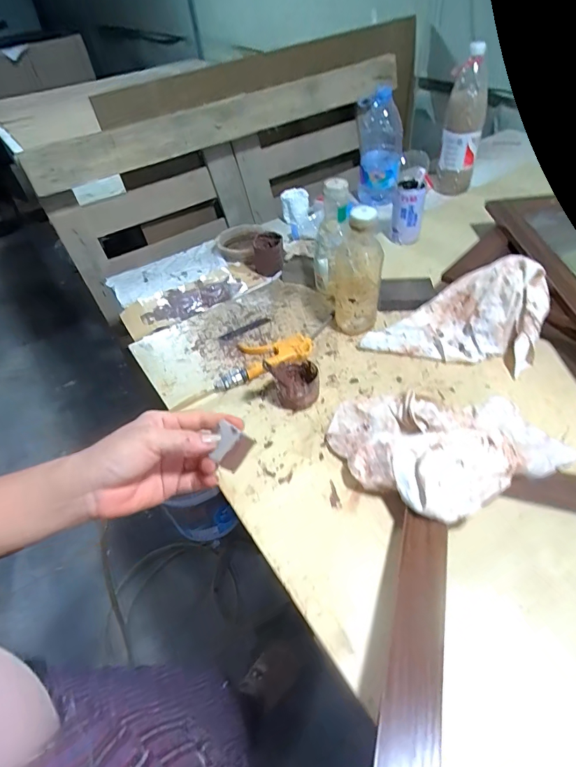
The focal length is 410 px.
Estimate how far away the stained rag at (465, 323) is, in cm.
65.7
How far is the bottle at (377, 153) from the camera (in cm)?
98.0
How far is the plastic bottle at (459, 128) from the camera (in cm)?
96.2
